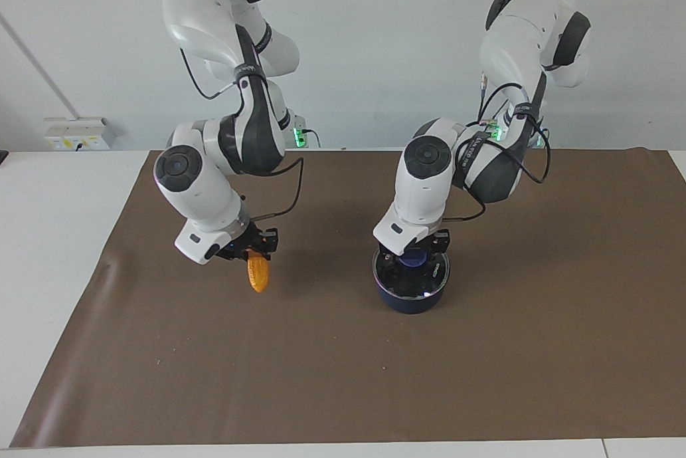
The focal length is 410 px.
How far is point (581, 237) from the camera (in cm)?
106.4
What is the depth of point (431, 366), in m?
0.865
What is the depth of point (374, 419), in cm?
80.3
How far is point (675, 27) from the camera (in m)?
1.624
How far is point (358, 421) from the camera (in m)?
0.799
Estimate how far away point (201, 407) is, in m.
0.809
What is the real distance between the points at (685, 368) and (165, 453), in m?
1.063
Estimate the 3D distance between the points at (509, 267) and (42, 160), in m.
1.354
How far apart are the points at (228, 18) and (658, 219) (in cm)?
112.7
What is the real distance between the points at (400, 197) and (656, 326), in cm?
70.5
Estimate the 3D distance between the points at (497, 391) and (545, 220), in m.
0.479
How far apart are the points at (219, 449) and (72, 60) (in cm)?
168.0
